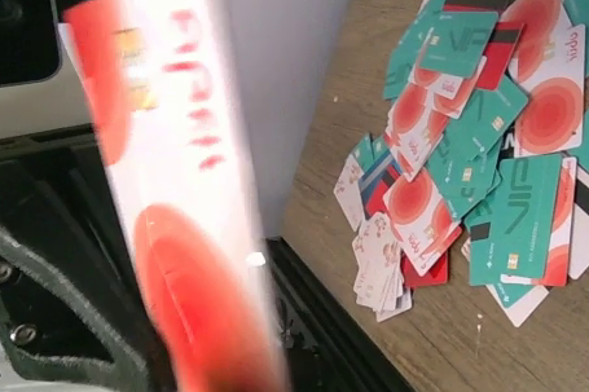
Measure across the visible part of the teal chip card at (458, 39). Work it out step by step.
Real size ~ 5.4 cm
Endpoints: (448, 73), (467, 12)
Apparent size = sqrt((467 - 448)**2 + (73 - 12)**2) = 64 px
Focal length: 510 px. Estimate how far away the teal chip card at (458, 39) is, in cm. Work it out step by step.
Depth = focal length * real size / apparent size = 510 * 5.4 / 64 = 43.0 cm
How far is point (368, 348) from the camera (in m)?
0.51
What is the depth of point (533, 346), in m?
0.34
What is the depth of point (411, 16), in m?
0.52
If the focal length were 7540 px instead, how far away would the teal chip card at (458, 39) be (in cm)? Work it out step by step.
Depth = focal length * real size / apparent size = 7540 * 5.4 / 64 = 636.2 cm
